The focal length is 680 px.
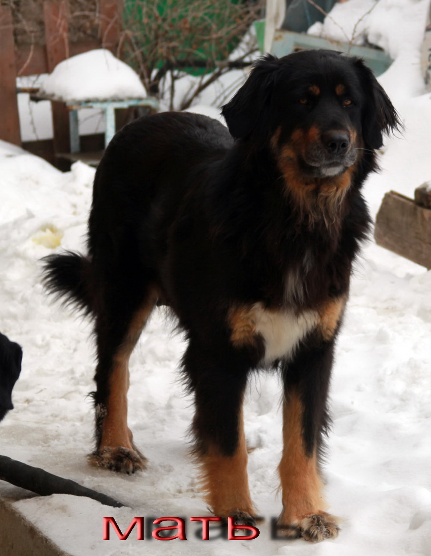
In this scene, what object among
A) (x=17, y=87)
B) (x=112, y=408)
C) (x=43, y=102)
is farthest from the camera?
(x=43, y=102)

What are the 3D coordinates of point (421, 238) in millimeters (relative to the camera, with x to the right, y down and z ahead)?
(1490, -283, 4941)

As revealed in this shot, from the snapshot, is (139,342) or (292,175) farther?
(139,342)

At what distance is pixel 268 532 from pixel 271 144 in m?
1.48

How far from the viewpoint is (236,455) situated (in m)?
2.62

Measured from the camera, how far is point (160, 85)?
378 inches

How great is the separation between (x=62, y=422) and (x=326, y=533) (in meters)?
1.78

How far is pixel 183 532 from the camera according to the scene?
2.55 m

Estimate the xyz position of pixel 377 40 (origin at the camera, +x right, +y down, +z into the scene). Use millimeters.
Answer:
(1843, -2697, 7758)

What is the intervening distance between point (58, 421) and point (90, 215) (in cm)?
116

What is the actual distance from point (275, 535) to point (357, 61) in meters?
1.85

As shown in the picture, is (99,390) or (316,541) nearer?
(316,541)

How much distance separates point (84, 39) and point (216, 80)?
1.98 meters

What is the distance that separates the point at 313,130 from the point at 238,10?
776cm

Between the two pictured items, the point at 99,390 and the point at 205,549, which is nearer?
the point at 205,549

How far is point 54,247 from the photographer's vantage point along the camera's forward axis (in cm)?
551

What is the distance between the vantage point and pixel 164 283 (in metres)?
3.08

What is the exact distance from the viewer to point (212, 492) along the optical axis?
268cm

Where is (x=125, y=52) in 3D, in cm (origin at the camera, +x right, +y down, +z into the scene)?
(-115, -290, 877)

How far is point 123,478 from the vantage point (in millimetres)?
3246

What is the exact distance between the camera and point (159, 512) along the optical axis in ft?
8.99

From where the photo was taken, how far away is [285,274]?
2545 mm

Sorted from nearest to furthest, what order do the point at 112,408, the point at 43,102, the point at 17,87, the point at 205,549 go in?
the point at 205,549 < the point at 112,408 < the point at 17,87 < the point at 43,102
